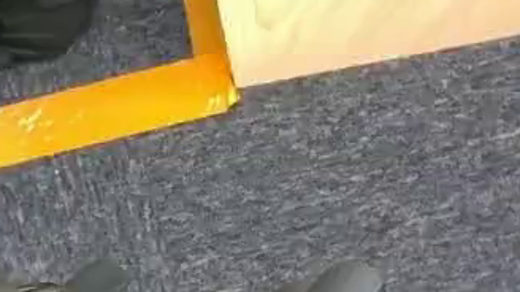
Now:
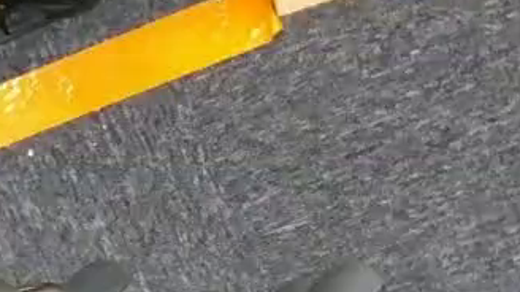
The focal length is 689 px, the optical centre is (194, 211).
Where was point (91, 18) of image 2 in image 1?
[56, 66]
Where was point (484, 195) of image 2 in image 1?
[415, 285]
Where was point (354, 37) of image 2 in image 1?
[307, 117]
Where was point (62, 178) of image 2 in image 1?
[9, 216]
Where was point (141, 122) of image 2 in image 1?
[93, 173]
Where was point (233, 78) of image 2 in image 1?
[187, 141]
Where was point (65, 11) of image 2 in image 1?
[31, 57]
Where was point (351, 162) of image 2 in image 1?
[290, 237]
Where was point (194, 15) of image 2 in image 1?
[155, 76]
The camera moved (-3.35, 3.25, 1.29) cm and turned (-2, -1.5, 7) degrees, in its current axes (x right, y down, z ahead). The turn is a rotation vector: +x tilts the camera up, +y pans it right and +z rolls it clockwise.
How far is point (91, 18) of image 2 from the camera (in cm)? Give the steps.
In image 1: (56, 66)
Lens distortion: small
Without the rotation = (56, 66) rotated by (2, 1.5, -7) degrees = (56, 58)
Disparity in y = 58 - 18 = 40 px
Pixels from centre = 58 - 211 = -153 px
Depth = (focal length · move down - pixels from centre · move ahead) / disparity = (689 · 3.25 - (-153) · 1.29) / 40 = (2239.25 - (-197.37)) / 40 = 2436.62 / 40 = 60.9 cm
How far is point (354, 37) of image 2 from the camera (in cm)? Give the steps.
In image 1: (307, 117)
Lens distortion: small
Without the rotation = (307, 117) rotated by (2, 1.5, -7) degrees = (312, 78)
Disparity in x = 312 - 354 = -42 px
Pixels from centre = 312 - 194 = 118 px
Depth = (focal length · move right - pixels from centre · move ahead) / disparity = (689 · (-3.35) - 118 · 1.29) / (-42) = (-2308.15 - 152.22) / (-42) = -2460.37 / (-42) = 58.6 cm
